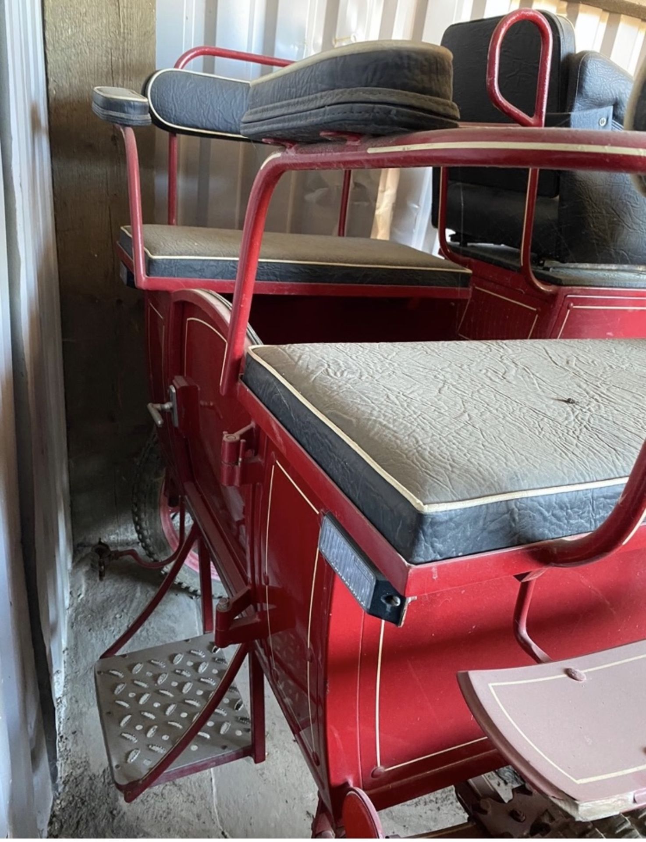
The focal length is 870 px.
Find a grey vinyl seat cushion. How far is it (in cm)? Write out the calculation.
Position in the image: (291, 258)
Edge pixels: (119, 242), (468, 273)
Size in the image = sqrt((468 - 119)**2 + (273 - 242)**2) = 350 px
Actual size ~ 84.0 cm
Depth = focal length * actual size / size in the image = 870 * 84.0 / 350 = 208.8 cm
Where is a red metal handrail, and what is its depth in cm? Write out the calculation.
Position in the image: (522, 119)
Edge pixels: (517, 11), (537, 289)
Size in the image = sqrt((537 - 517)**2 + (289 - 11)**2) = 279 px
Actual size ~ 62.6 cm
Depth = focal length * actual size / size in the image = 870 * 62.6 / 279 = 195.2 cm
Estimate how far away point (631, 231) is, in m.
2.302
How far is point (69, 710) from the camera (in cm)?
227.1
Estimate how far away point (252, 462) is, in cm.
156.8
